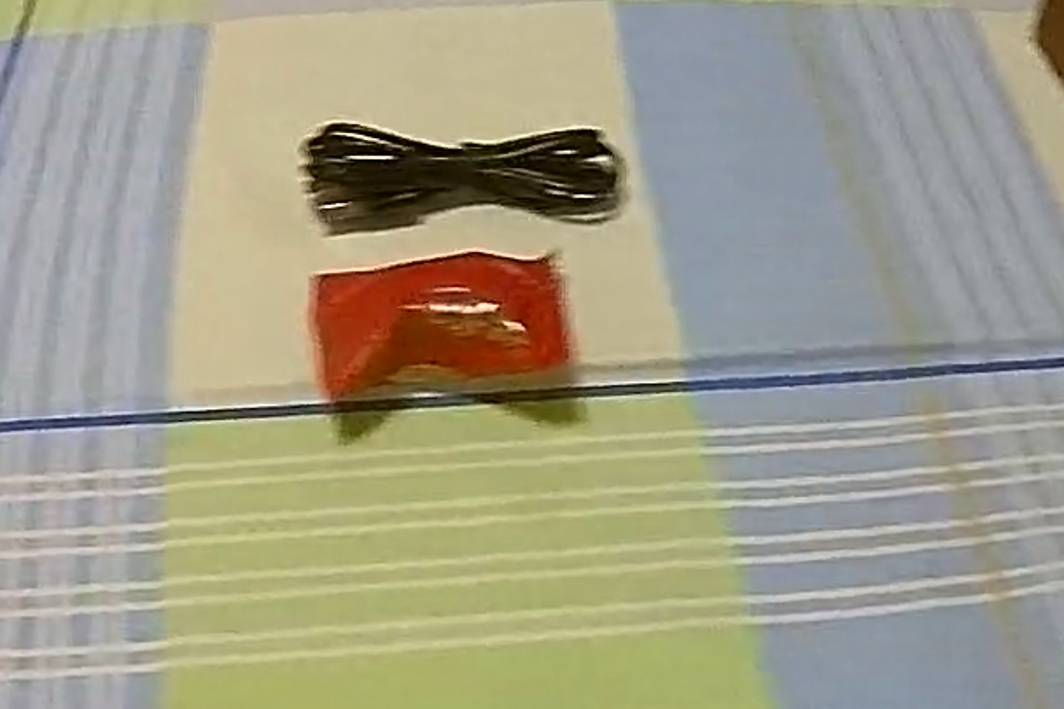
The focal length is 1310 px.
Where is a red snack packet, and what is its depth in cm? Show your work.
Pixel: (459, 314)
Edge pixels: (316, 336), (565, 308)
Apparent size = sqrt((565 - 316)^2 + (336 - 308)^2) = 251 px
Real size ≈ 6.6 cm
Distance = focal length * real size / apparent size = 1310 * 6.6 / 251 = 34.4 cm
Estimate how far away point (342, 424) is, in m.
0.345
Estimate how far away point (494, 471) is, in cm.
34.0
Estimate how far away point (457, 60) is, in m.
0.428
